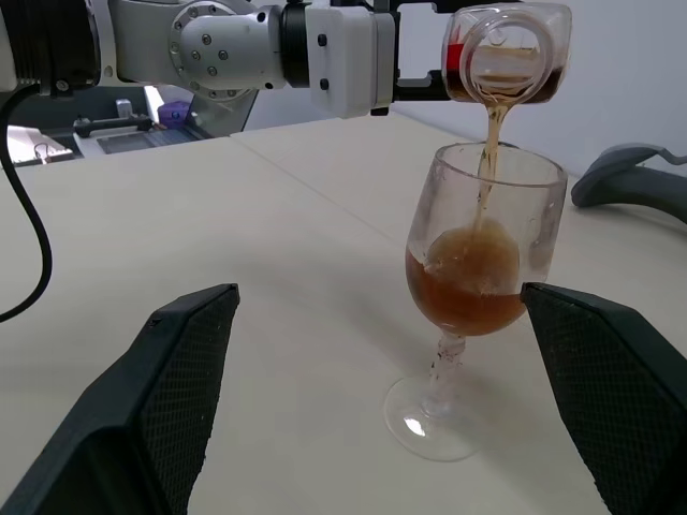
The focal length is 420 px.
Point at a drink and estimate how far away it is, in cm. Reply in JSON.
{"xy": [464, 284], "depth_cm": 18.9}
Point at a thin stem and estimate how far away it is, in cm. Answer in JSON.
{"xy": [437, 402], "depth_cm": 28.4}
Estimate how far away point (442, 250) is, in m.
0.191
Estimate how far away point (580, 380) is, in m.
0.079
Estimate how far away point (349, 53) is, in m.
0.197
